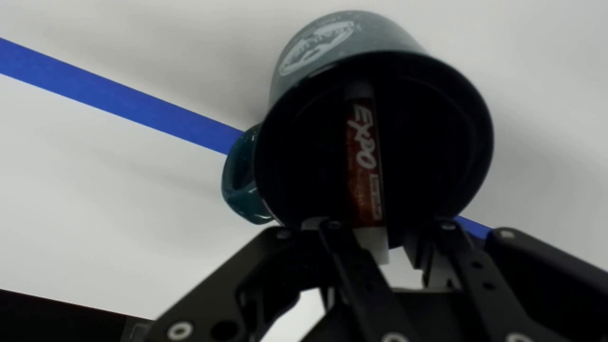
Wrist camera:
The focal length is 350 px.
the marker at x=363, y=156 z distance from camera: 16.9 centimeters.
front-most of the surface at x=491, y=149, the surface at x=28, y=156: The surface at x=491, y=149.
the surface at x=491, y=149–the marker at x=363, y=156 distance: 5.5 centimeters.
distance camera to the surface at x=403, y=305: 9.0 centimeters.
the surface at x=266, y=14 camera distance: 19.5 centimeters.
nearest to cam (the surface at x=484, y=126|the surface at x=130, y=57): The surface at x=484, y=126.
the surface at x=220, y=250 depth (from camera): 31.3 centimeters.
